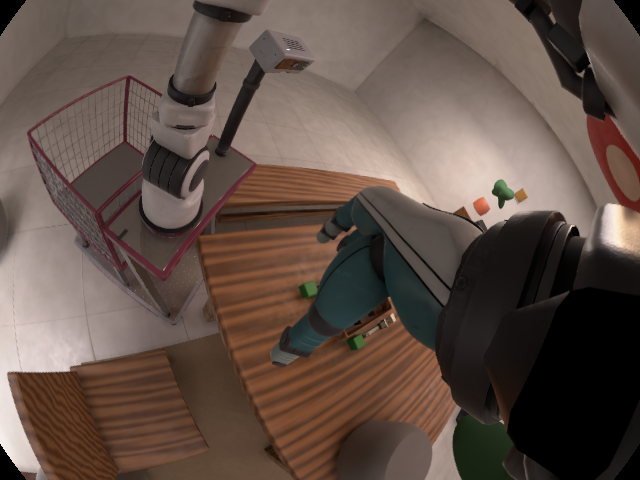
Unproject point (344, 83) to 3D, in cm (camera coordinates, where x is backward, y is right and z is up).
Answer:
(-517.1, 66.4, 424.1)

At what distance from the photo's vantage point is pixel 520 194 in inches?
118.20

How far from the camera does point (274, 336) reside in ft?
1.99

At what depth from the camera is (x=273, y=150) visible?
223.6 centimetres

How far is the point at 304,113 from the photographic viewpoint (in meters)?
3.07

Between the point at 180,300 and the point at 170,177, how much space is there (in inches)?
35.91

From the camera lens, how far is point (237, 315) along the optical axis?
0.57 meters

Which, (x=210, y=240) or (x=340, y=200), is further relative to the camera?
(x=340, y=200)

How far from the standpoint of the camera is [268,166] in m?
1.40

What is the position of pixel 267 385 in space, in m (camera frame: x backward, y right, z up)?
(-0.519, -0.142, -0.392)

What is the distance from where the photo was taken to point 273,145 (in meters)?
2.28

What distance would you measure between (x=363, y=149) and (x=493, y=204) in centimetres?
275.8

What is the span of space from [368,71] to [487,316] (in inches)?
270.32

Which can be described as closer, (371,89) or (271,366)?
(271,366)

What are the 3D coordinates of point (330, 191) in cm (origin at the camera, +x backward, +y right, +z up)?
(-163.7, 7.6, 35.3)

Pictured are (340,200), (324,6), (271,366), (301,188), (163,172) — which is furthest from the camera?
(324,6)

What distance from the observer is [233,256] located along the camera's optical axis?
0.65 m

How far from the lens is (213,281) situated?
1.904ft

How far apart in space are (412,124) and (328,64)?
2.52m

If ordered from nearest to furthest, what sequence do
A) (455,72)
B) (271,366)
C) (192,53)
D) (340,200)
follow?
(192,53)
(271,366)
(340,200)
(455,72)

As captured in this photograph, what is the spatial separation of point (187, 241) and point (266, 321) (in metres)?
0.31

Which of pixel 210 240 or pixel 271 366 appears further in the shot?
pixel 210 240

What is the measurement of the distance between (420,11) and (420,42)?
92.5 cm
